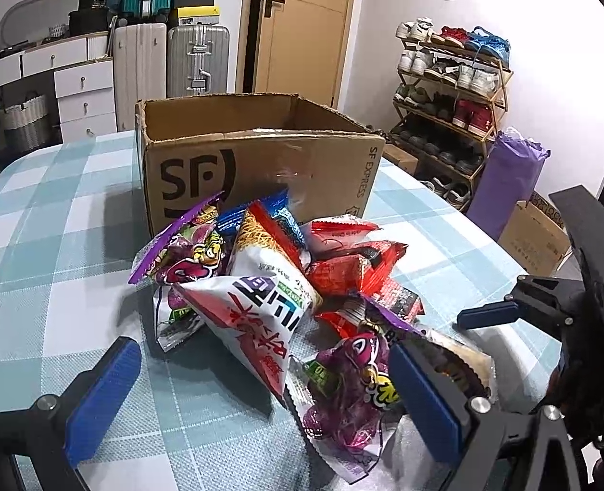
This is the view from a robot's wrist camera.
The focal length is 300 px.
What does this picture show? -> It shows a robot's gripper arms beside a heap of shiny snack packets and a cardboard box on a checked table in a home-like room.
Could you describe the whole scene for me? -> A pile of colourful snack packets sits on a table with a blue, white and green checked covering, in front of a cardboard box. Black gripper parts with blue pads reach in from the left and right. Behind the table are suitcases, white drawers, a wooden door and a rack full of shoes.
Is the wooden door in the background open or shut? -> It looks shut.
Depth of the point near (254,160) from the viewer? Answer in centimeters. -> 24.3
Camera distance of the checked worktop near (32,251)? Answer in centimeters. -> 24.7
